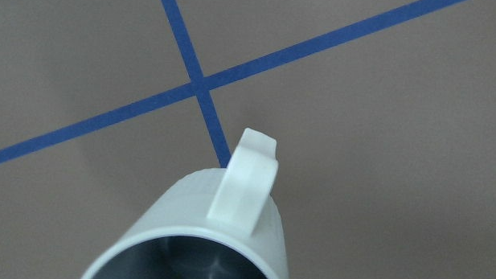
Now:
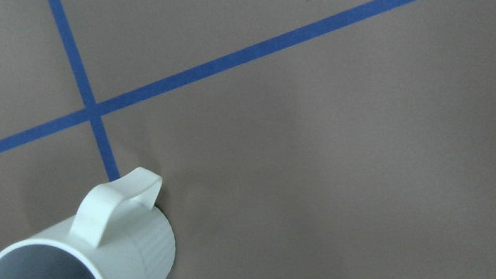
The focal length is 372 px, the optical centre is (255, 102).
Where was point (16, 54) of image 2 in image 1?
[110, 22]
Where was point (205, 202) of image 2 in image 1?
[328, 183]
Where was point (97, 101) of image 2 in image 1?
[205, 75]
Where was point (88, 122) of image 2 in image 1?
[194, 97]
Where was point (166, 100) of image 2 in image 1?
[285, 72]
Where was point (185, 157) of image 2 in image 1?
[305, 135]
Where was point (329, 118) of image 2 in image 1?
[472, 91]
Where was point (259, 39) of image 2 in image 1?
[394, 5]
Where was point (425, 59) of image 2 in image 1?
out of view
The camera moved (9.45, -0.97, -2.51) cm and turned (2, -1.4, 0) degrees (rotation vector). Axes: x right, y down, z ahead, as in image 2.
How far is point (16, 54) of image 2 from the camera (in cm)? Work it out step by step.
Match in image 1: (110, 22)
Lens distortion: small
Without the rotation = (110, 22) rotated by (-2, 1.4, 0) degrees = (121, 36)
Disparity in x = 121 − 16 = 105 px
Pixels from centre = 121 − 255 = -134 px
Depth = (focal length × move right − pixels from centre × move ahead) / disparity = (372 × 9.45 − (-134) × (-2.51)) / 105 = (3515.4 − 336.34) / 105 = 3179.06 / 105 = 30.3 cm
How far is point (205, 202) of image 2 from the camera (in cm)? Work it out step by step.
Match in image 1: (328, 183)
Lens distortion: small
Without the rotation = (328, 183) rotated by (-2, 1.4, 0) degrees = (338, 197)
Disparity in x = 338 − 205 = 133 px
Pixels from centre = 338 − 255 = 83 px
Depth = (focal length × move right − pixels from centre × move ahead) / disparity = (372 × 9.45 − 83 × (-2.51)) / 133 = (3515.4 − (-208.33)) / 133 = 3723.73 / 133 = 28.0 cm
